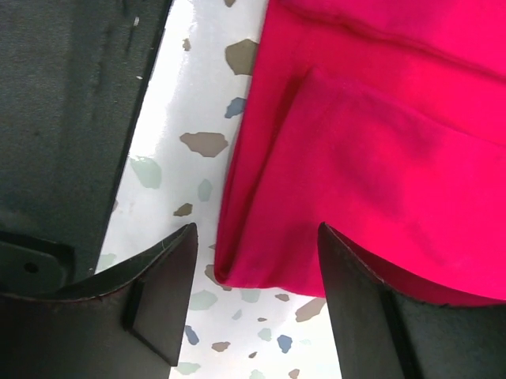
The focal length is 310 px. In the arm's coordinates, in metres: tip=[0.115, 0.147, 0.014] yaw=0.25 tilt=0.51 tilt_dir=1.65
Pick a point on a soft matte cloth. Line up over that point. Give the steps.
Soft matte cloth: pixel (459, 96)
Where the gripper would land: (255, 227)
Offset right in the image ≈ 0.093 m
Offset up in the image ≈ 0.061 m
Image right, in the arm's axes = (cos(yaw), sin(yaw)) = (cos(0.25), sin(0.25)) = (0.969, 0.247)
Image up, in the arm's axes = (-sin(yaw), cos(yaw)) = (-0.247, 0.969)
Move = offset right · image right + offset up · image up = 0.093 · (0.969, 0.247) + 0.061 · (-0.247, 0.969) = (0.075, 0.082) m
Target = tip + move = (0.115, 0.147) + (0.075, 0.082) = (0.190, 0.229) m
Length of the move = √(0.075² + 0.082²) = 0.111 m
Lined up to begin with (within 0.02 m)? 0.111 ≥ 0.02, so no
